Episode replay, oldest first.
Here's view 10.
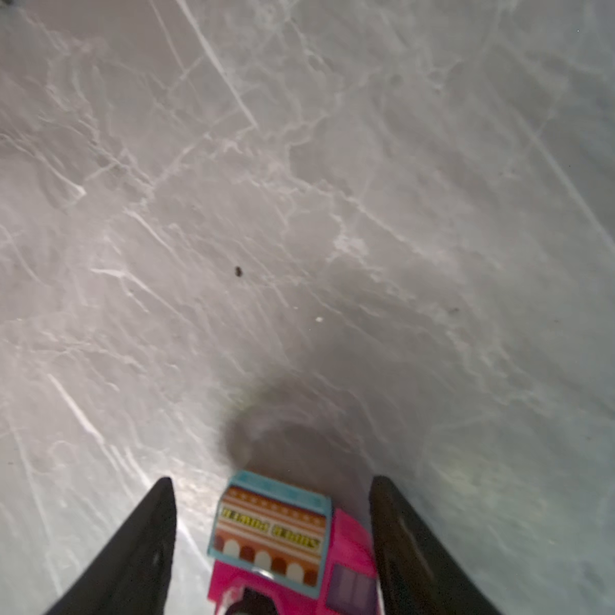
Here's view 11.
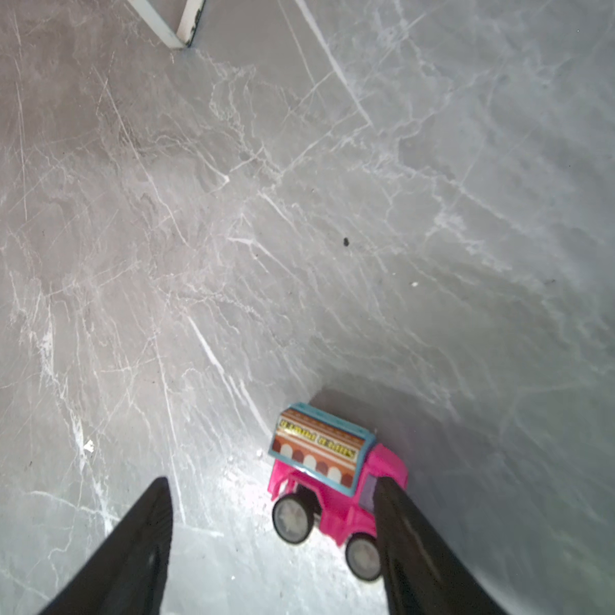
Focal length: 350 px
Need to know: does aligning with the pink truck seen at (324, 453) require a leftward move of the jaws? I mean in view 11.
no
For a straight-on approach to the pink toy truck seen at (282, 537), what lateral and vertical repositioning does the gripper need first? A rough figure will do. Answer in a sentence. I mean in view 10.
Shift it 4 mm right and 4 mm down.
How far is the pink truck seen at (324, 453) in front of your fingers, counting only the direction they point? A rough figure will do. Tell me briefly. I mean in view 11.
12 mm from the fingertips.
